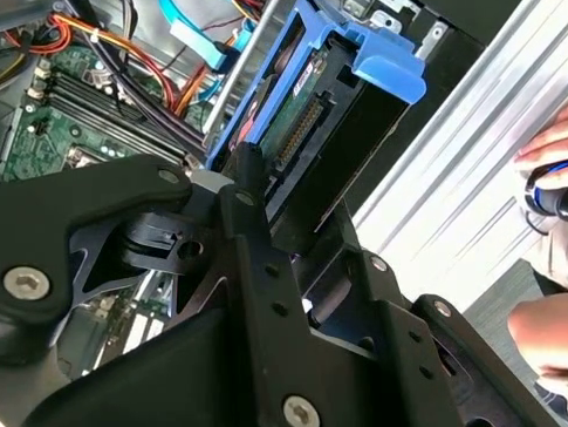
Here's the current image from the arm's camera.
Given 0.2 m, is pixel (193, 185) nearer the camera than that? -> Yes.
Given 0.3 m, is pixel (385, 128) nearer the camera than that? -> Yes.
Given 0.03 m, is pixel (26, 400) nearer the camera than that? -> No.
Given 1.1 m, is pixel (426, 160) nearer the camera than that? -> Yes.
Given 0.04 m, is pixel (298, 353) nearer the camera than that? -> No.
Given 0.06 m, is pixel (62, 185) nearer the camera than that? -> No.
